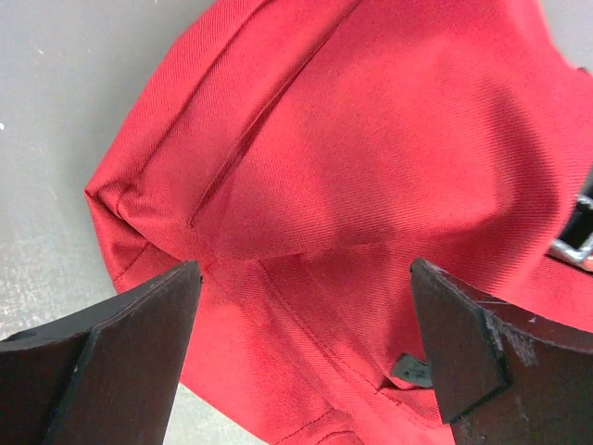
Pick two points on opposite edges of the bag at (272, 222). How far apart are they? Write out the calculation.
True size ≈ 24.1 cm
Edges: (94, 222), (565, 222)
Size in the image = 565 - 94 = 471 px
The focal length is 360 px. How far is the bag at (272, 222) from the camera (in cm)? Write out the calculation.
Distance = focal length * true size / size in the image = 360 * 24.1 / 471 = 18.4 cm
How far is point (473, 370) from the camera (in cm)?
9.3
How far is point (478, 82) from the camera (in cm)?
17.4
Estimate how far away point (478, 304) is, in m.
0.10
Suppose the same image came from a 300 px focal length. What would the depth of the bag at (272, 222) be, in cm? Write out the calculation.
Distance = focal length * true size / size in the image = 300 * 24.1 / 471 = 15.4 cm
